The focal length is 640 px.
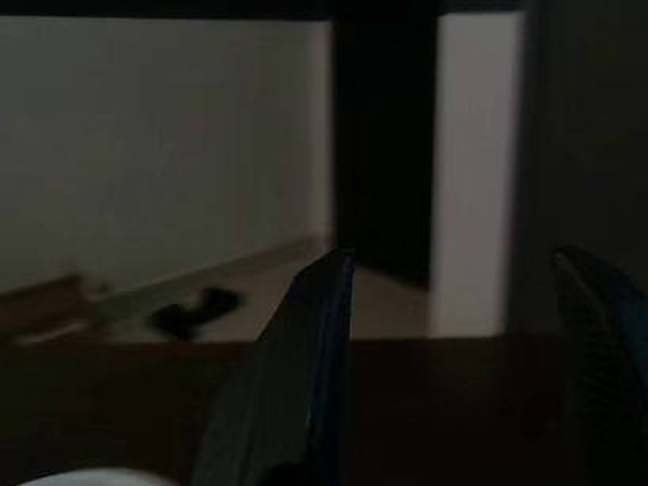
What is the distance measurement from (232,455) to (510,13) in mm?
923

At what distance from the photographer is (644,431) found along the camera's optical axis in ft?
0.22

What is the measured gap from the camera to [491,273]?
100.6 cm

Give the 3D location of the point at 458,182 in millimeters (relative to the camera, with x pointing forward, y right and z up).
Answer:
(1013, 218, 97)

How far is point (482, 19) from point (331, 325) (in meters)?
0.92

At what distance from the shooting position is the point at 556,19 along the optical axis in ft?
2.88

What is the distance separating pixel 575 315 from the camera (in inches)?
3.58

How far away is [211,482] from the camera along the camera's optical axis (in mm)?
70

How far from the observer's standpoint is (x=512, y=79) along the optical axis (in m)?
0.90

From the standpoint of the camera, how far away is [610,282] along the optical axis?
0.09m

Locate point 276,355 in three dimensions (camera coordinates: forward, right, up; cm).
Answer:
(7.7, -0.5, -1.3)

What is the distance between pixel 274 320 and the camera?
103 millimetres

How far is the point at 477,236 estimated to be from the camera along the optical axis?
1007 mm

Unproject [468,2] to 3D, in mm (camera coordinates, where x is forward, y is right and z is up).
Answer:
(924, 218, 364)
